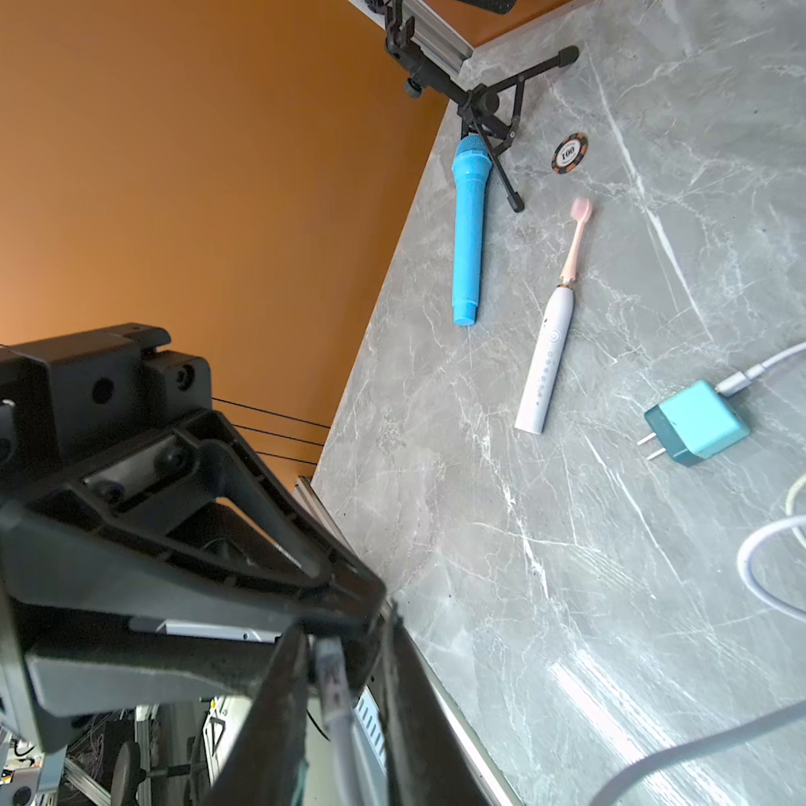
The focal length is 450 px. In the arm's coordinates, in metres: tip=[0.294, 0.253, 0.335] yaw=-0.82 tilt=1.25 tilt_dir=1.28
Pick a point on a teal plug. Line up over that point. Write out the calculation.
Teal plug: at (698, 426)
Spot straight below the gripper: (349, 651)
Error right in the picture: about -0.014 m (measured parallel to the ground, though from here the point appears right of the landing spot)
Error up in the picture: about 0.128 m
Picture right, in the arm's axes = (cos(yaw), sin(yaw)) = (cos(-0.82), sin(-0.82)) = (0.682, -0.731)
Picture up, in the arm's axes = (-sin(yaw), cos(yaw)) = (0.731, 0.682)
Move = error right * picture right + error up * picture up = -0.014 * (0.682, -0.731) + 0.128 * (0.731, 0.682) = (0.084, 0.098) m
New position = tip + move = (0.294, 0.253) + (0.084, 0.098) = (0.378, 0.351) m
Distance to move = sqrt(0.084^2 + 0.098^2) = 0.129 m
Lined up to begin with (within 0.02 m)? 0.129 >= 0.02, so no
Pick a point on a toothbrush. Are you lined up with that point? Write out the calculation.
Toothbrush: at (532, 410)
Spot straight below the gripper: (349, 651)
Error right in the picture: about -0.137 m (measured parallel to the ground, though from here the point appears right of the landing spot)
Error up in the picture: about 0.193 m
Picture right, in the arm's axes = (cos(yaw), sin(yaw)) = (cos(-0.82), sin(-0.82)) = (0.682, -0.731)
Picture up, in the arm's axes = (-sin(yaw), cos(yaw)) = (0.731, 0.682)
Move = error right * picture right + error up * picture up = -0.137 * (0.682, -0.731) + 0.193 * (0.731, 0.682) = (0.048, 0.232) m
New position = tip + move = (0.294, 0.253) + (0.048, 0.232) = (0.342, 0.485) m
Distance to move = sqrt(0.048^2 + 0.232^2) = 0.237 m
Lined up (within 0.02 m)? 0.237 >= 0.02, so no
